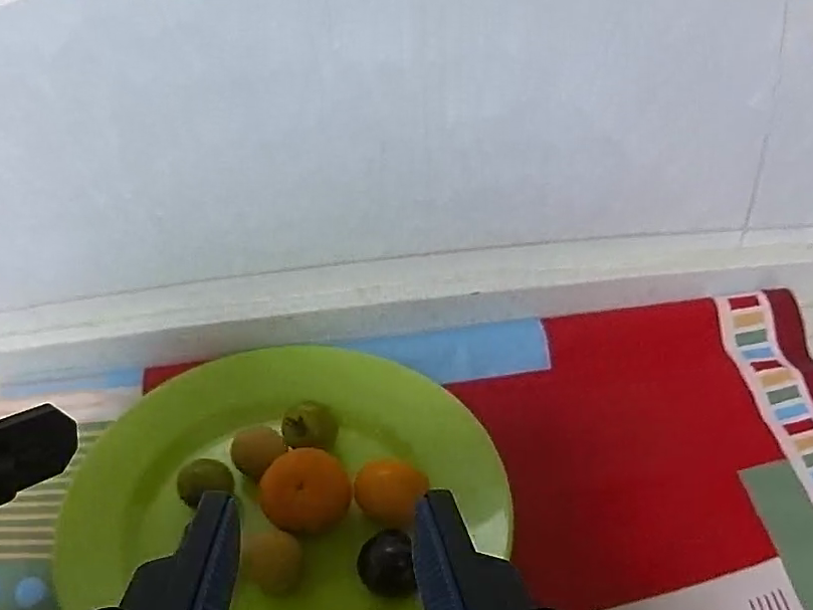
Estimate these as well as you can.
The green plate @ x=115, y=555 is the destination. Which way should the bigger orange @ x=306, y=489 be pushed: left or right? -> Left
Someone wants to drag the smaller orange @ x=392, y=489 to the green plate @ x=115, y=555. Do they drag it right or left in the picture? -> Left
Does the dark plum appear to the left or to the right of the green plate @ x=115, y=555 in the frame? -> Right
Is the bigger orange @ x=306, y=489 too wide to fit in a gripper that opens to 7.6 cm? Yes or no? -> No
